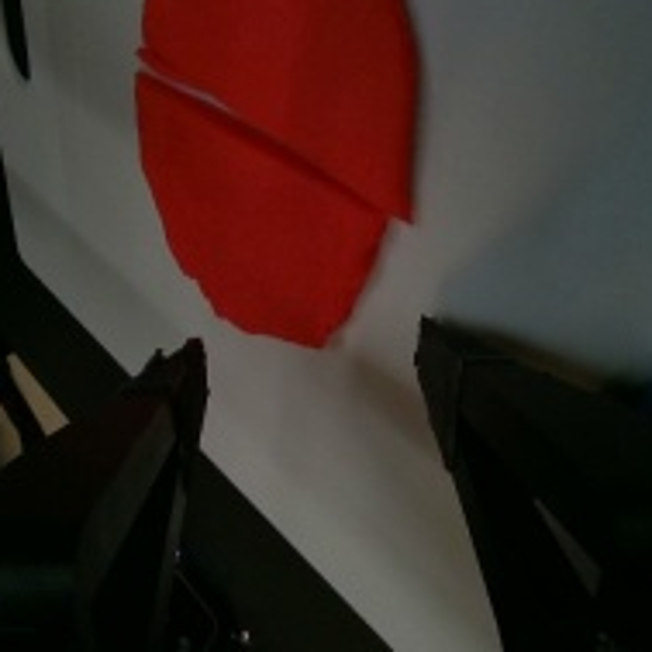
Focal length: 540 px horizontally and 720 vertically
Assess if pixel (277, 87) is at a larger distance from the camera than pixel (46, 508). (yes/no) yes
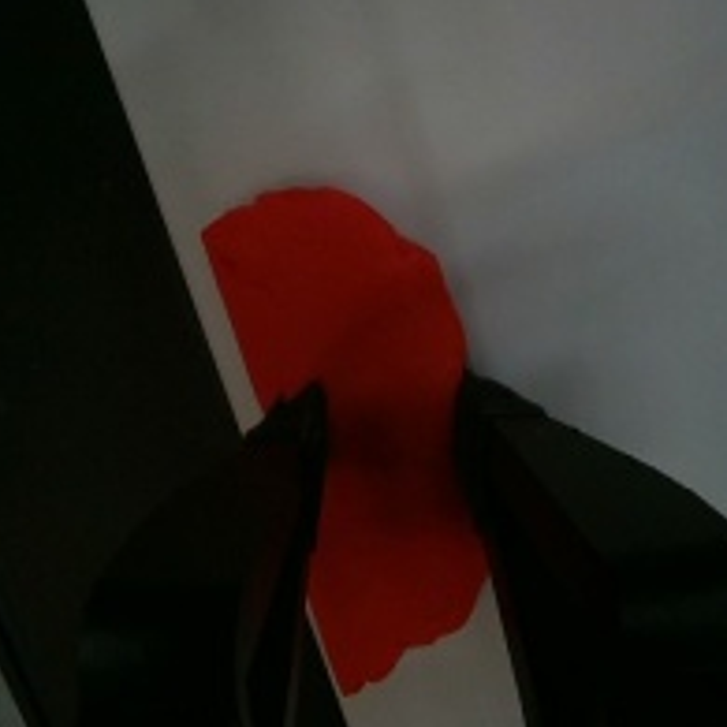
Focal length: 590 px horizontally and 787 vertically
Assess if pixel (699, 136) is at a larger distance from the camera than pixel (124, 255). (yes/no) no
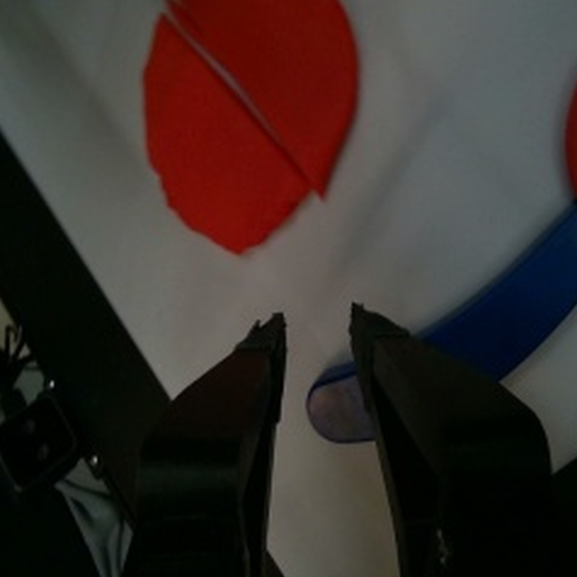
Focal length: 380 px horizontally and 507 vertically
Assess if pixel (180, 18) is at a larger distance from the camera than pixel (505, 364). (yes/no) yes
